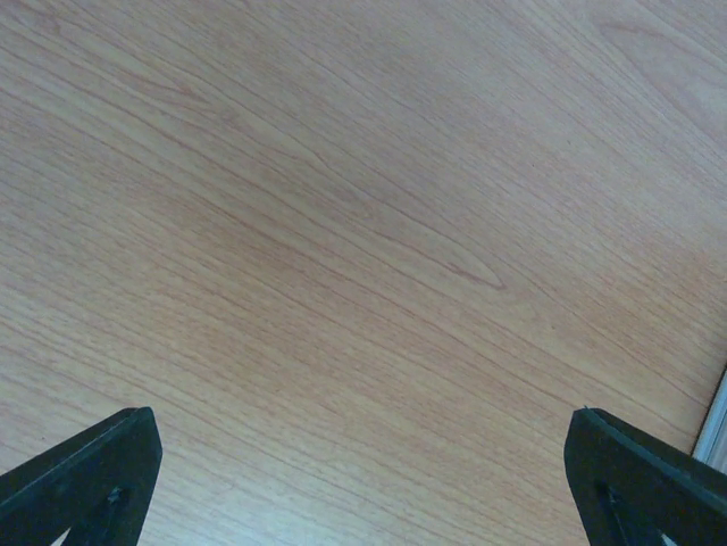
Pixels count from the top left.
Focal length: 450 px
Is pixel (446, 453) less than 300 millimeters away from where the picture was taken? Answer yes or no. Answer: yes
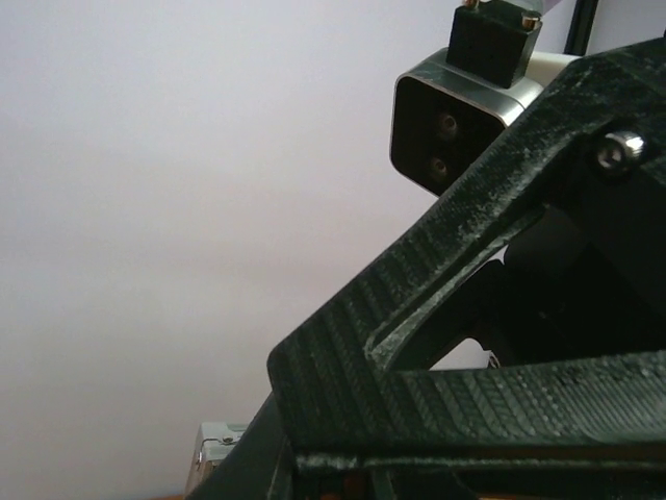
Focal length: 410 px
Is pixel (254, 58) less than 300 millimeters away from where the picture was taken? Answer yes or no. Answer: no
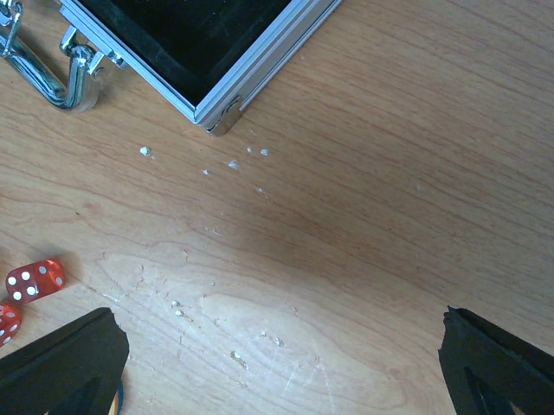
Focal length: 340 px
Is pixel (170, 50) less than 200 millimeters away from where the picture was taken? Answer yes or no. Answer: yes
